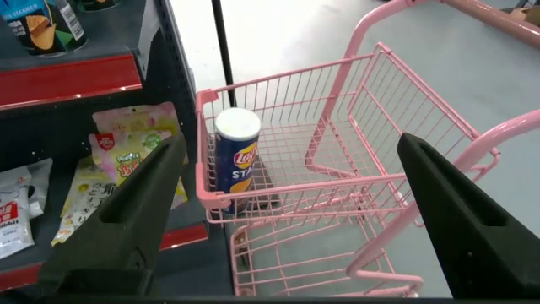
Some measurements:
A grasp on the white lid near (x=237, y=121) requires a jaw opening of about 66 millimetres.
